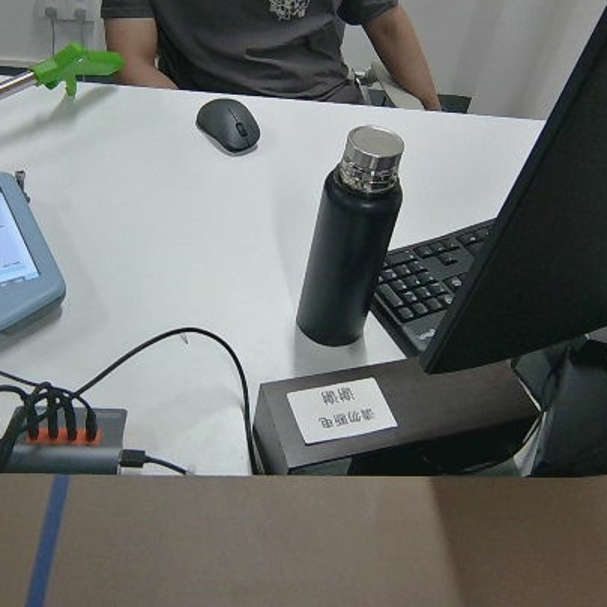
Seen from the camera, the bottle seen at [362, 197] lies at a depth of 586 millimetres.
The bottle seen at [362, 197] measures 66 millimetres across.
